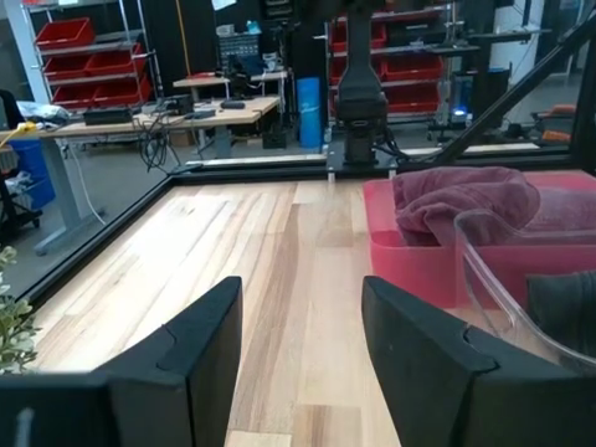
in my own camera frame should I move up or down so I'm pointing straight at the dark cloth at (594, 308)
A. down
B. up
A

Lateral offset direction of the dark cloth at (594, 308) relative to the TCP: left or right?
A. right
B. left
A

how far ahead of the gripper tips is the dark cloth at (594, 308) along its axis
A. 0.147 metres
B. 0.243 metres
A

